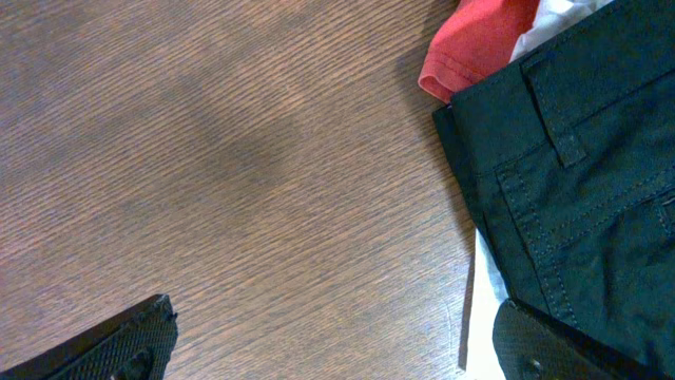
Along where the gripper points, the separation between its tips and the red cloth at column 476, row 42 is 12.4 centimetres.
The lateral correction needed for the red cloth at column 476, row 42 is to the right.
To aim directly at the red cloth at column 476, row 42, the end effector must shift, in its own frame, up.
